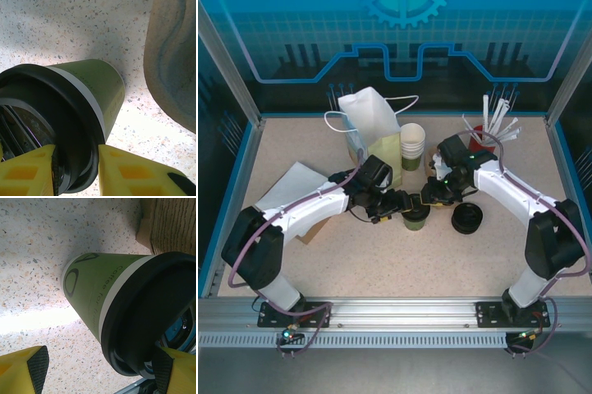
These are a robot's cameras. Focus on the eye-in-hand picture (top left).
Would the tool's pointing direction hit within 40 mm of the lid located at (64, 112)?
Yep
